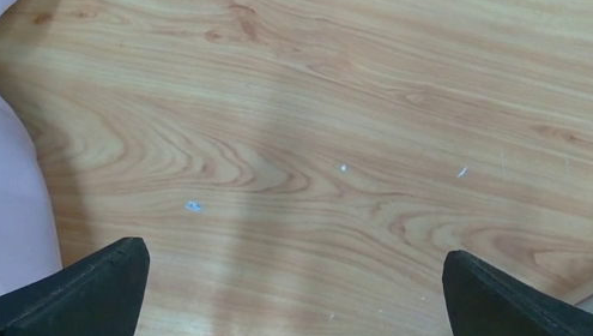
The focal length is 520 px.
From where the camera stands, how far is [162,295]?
26.9cm

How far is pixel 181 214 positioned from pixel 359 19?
0.14 m

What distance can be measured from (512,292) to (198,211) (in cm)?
19.7

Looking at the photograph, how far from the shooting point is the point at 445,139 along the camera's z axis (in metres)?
0.28

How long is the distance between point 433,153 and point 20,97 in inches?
8.95

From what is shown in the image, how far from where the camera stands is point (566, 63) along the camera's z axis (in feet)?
0.95

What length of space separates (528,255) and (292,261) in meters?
0.13

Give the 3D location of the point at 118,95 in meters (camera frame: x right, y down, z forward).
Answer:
(-0.098, -0.039, 0.284)

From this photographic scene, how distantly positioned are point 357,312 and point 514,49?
0.17 meters

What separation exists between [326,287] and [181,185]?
9.4cm

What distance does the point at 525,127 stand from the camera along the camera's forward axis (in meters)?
0.28

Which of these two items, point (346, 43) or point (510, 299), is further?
point (346, 43)

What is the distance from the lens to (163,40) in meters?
0.29

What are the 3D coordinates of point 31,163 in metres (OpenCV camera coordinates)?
(-0.127, -0.002, 0.246)

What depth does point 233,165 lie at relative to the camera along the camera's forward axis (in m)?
0.28

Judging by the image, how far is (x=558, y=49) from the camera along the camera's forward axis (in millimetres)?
290

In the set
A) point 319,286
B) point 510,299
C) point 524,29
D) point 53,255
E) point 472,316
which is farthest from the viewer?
point 524,29

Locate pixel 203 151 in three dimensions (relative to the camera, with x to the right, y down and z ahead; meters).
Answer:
(-0.051, -0.009, 0.280)

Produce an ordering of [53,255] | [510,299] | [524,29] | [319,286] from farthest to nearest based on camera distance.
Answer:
[524,29] > [319,286] > [53,255] > [510,299]

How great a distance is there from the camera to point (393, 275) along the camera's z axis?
27.2 centimetres

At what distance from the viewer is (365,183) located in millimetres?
279

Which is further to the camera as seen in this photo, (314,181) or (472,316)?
(314,181)
